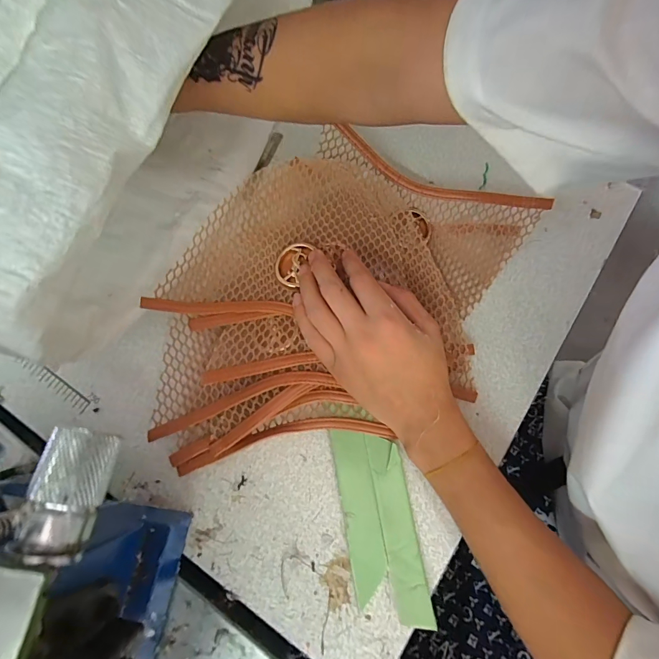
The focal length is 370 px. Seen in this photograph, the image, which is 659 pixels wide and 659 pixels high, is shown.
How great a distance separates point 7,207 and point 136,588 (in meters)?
0.250

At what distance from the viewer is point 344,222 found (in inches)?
13.42

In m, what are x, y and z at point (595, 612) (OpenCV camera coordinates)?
(0.166, 0.176, 0.224)

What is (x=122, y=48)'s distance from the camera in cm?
24.3

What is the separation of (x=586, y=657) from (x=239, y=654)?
228 mm

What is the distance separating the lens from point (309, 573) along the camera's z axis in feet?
0.955

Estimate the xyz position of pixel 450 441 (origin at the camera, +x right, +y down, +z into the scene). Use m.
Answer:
(0.088, 0.082, 0.266)

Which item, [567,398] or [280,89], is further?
[567,398]

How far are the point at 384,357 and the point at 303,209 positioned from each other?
16.1 centimetres

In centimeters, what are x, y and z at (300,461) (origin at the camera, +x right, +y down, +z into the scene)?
(-2.4, 11.1, 31.4)

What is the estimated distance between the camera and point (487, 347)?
33.6cm

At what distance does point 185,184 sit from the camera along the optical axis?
36.7 cm

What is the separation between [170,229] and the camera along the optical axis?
1.155ft

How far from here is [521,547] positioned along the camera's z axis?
0.240 metres

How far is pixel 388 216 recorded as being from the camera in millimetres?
342

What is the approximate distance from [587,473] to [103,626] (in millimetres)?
308

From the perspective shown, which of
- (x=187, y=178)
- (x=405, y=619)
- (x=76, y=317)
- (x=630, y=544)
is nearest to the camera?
(x=630, y=544)

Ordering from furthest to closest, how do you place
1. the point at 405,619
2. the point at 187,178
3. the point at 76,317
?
the point at 187,178
the point at 76,317
the point at 405,619

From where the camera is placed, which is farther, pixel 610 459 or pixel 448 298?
pixel 448 298

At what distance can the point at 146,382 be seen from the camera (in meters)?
0.332

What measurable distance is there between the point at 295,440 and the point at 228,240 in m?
0.186

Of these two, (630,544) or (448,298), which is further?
(448,298)

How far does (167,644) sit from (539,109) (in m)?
0.429
